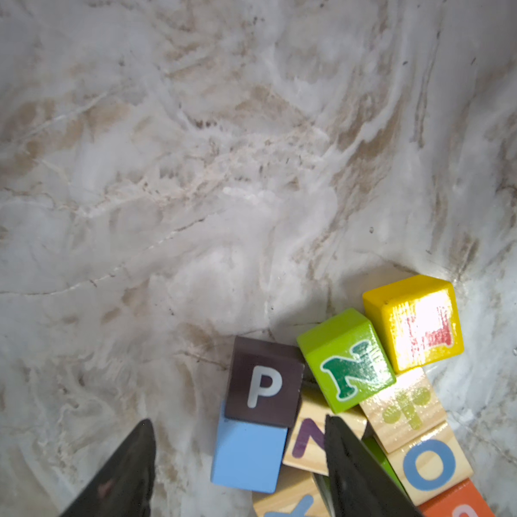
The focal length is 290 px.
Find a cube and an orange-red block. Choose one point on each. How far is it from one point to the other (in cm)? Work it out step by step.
Cube: pixel (266, 365), depth: about 12.0 cm
Orange-red block: pixel (462, 501), depth: about 13.1 cm
Difference in the image plane: about 10.8 cm
Depth difference = 13.1 - 12.0 = 1.1 cm
Total distance = sqrt(difference in the image plane^2 + depth difference^2) = sqrt(10.8^2 + 1.1^2) = 10.9 cm
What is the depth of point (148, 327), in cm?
13.2
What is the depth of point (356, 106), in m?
0.120
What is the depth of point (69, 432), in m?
0.138
